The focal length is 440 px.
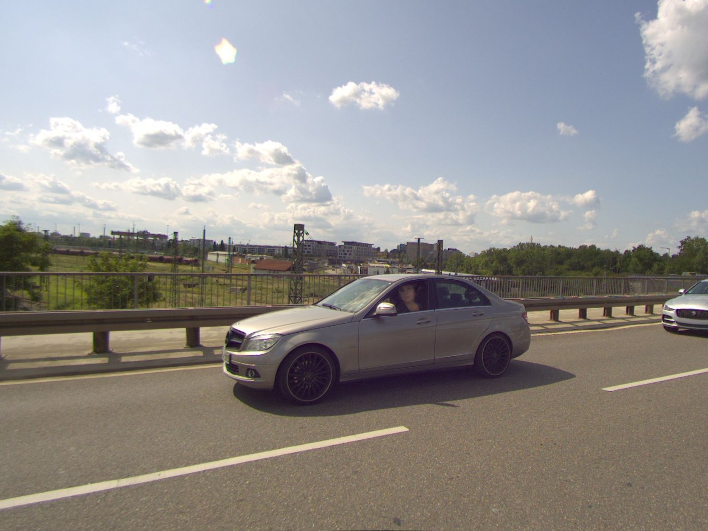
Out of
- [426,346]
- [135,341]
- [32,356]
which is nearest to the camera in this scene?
[426,346]

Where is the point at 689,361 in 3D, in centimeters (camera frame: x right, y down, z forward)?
(557, 153, 686)

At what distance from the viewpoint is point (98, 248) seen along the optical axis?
22087mm

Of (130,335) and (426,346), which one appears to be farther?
(130,335)

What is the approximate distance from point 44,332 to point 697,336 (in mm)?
12760

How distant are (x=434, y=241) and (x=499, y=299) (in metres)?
30.3

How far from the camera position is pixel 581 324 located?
11104 millimetres

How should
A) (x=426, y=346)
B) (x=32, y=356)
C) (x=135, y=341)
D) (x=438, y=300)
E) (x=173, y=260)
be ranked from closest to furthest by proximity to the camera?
(x=426, y=346) < (x=438, y=300) < (x=32, y=356) < (x=135, y=341) < (x=173, y=260)

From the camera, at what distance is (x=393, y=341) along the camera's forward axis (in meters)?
5.22

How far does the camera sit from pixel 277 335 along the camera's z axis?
515cm

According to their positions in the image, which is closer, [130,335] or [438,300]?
[438,300]

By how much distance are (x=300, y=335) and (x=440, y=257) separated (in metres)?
32.4

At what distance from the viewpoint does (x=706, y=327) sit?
10.8 m

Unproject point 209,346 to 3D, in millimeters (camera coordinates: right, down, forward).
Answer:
(-2422, 1311, 7549)

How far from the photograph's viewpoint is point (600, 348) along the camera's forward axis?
8010 mm

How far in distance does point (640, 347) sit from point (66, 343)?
34.0 ft

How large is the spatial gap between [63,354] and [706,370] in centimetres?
974

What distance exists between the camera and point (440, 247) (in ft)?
119

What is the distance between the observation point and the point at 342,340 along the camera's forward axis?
202 inches

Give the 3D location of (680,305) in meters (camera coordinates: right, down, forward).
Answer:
(8.47, 1.00, 10.72)

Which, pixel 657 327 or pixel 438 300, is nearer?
pixel 438 300

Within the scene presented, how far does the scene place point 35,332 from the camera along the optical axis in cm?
648

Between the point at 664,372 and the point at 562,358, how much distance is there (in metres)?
1.48
